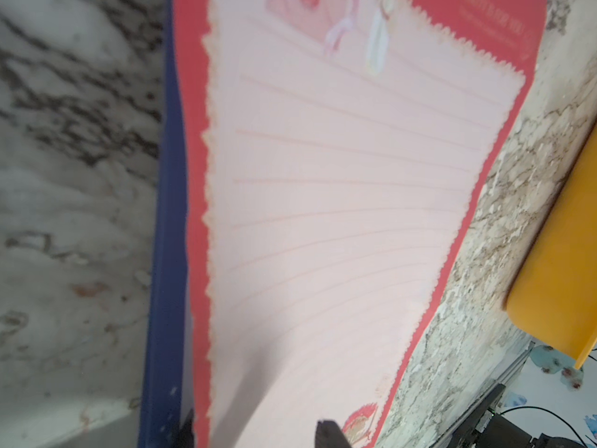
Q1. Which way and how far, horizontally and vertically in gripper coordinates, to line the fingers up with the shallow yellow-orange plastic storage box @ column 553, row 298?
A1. It's 27.2 cm to the right and 7.7 cm down in the gripper's frame.

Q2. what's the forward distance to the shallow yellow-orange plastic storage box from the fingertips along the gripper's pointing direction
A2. Approximately 18.0 cm.

